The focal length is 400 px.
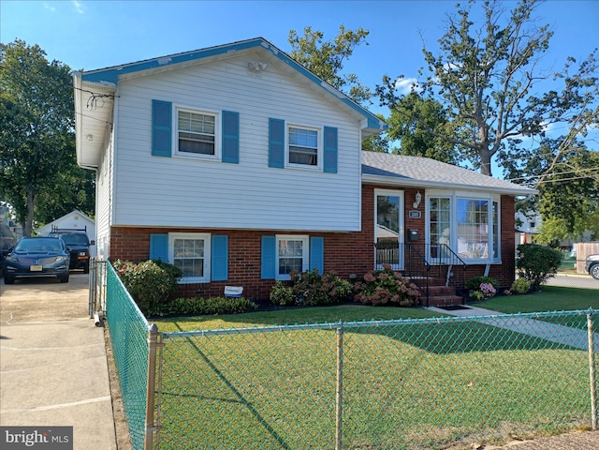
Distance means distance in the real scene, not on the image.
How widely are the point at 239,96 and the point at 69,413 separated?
24.2 ft

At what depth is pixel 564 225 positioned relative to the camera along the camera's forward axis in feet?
127

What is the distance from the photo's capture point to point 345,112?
10625mm

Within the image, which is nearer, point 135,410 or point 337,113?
point 135,410

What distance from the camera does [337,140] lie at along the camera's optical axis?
10.5 meters

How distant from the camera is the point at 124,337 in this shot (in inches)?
171

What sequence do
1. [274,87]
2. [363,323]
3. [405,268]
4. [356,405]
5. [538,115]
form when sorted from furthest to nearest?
[538,115] > [405,268] > [274,87] > [356,405] > [363,323]

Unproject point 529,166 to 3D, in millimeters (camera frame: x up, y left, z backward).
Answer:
(4240, -16655, -29203)

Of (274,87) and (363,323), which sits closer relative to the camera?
(363,323)

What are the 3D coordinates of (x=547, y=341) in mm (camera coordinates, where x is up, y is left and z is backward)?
(-1873, -3980, -6477)

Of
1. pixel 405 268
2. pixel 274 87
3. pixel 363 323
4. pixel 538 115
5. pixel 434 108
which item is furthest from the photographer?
pixel 434 108

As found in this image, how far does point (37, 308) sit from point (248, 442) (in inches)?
326

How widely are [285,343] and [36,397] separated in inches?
122

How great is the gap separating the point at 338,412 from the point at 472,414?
1.58 meters

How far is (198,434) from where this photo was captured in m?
3.35

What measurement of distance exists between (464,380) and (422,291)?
19.5 ft

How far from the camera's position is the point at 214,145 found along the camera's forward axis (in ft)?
30.2

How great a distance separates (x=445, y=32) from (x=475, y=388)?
29764 mm

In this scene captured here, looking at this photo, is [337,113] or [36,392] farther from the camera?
[337,113]

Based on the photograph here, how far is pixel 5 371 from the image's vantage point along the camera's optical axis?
5164 mm

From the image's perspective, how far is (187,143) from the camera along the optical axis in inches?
355

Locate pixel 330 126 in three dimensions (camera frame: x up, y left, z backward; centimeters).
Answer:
(256, -81, -1045)

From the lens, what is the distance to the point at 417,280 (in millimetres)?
11109
